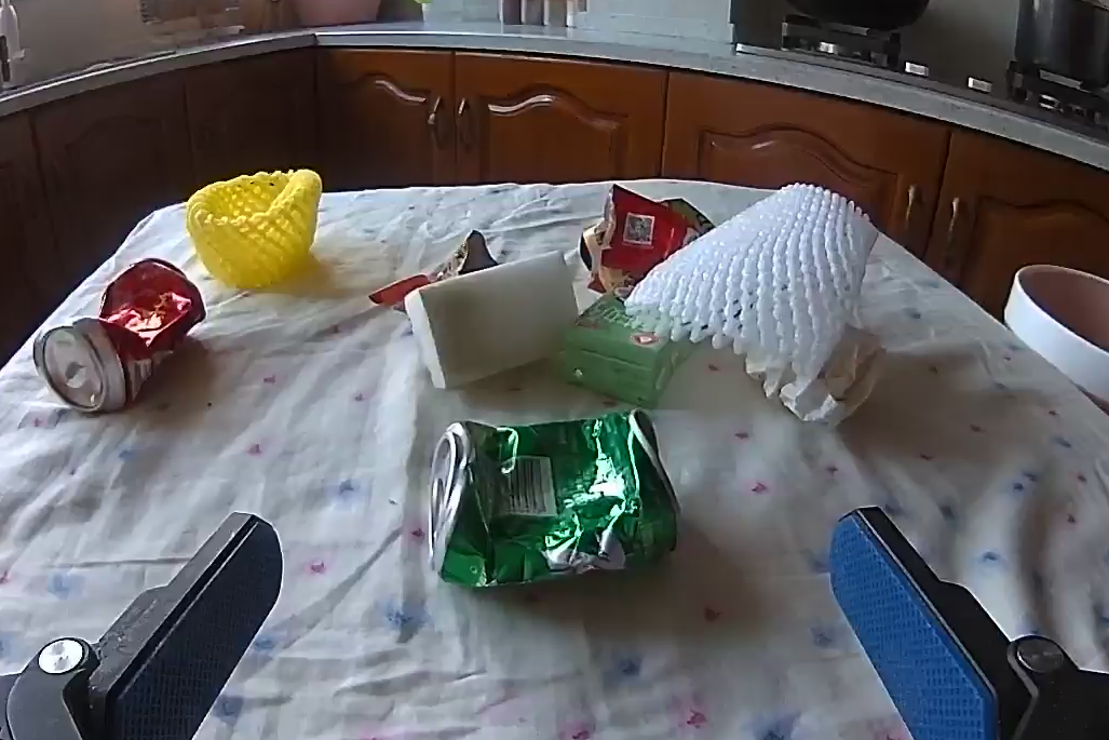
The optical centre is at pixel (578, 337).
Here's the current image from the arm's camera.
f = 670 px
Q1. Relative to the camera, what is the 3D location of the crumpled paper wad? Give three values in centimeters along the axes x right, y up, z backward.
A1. [12.1, -2.3, -27.4]

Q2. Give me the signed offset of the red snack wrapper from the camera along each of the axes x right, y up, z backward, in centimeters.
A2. [4.9, 4.6, -36.8]

